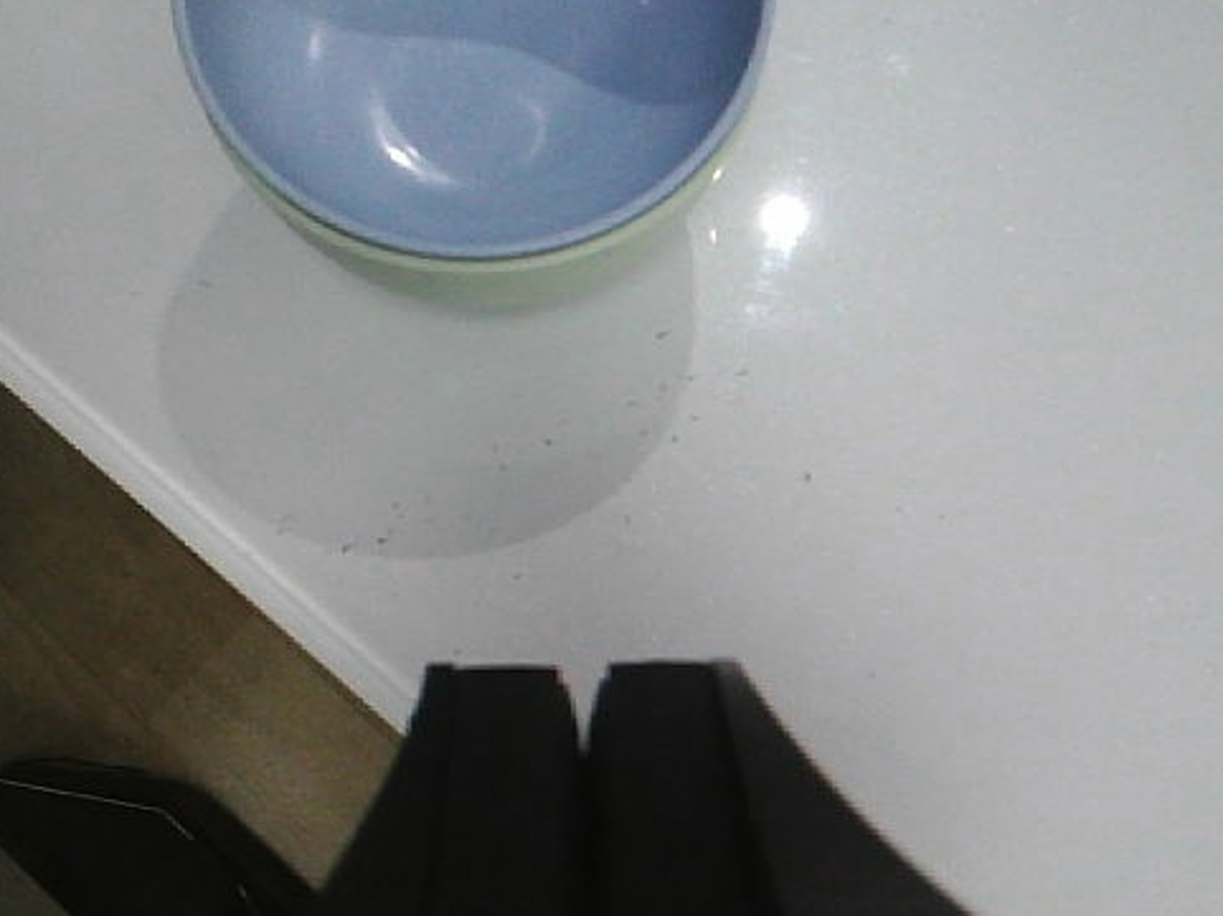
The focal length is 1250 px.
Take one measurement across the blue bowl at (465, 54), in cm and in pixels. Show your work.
Actual span ≈ 12.9 cm
Edge pixels: (183, 53), (759, 53)
Span in pixels = 759 − 183 = 576 px
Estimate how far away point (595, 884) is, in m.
0.094
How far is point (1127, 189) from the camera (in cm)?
34.8
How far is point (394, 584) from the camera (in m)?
0.305
